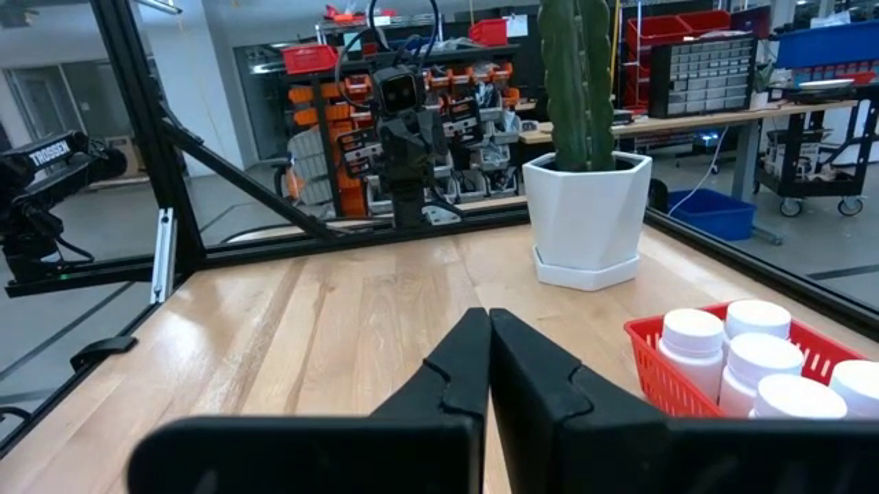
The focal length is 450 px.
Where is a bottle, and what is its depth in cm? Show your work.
Pixel: (764, 356)
Opposite edges: (720, 392), (785, 340)
Apparent size = √((785 - 720)² + (392 - 340)²) = 83 px
Actual size ≈ 4.9 cm
Distance from the camera = focal length × actual size / apparent size = 450 × 4.9 / 83 = 26.6 cm
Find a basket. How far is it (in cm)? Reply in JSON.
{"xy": [669, 390], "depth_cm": 29.2}
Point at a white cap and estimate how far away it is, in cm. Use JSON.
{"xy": [794, 397], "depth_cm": 22.6}
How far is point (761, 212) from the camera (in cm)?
296.1
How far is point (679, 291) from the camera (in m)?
0.484
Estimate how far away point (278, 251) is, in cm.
72.4
